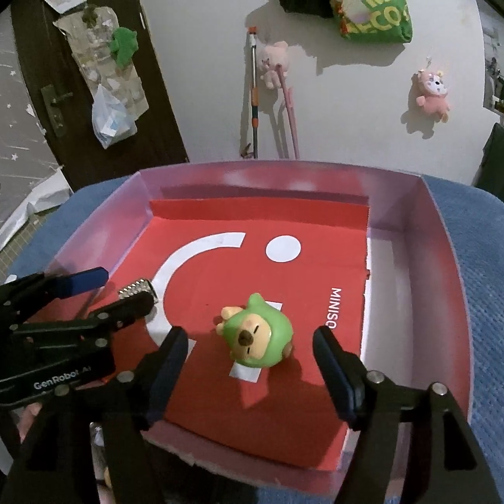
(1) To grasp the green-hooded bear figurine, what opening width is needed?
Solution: 3.9 cm
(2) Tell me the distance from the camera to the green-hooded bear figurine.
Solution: 13.4 cm
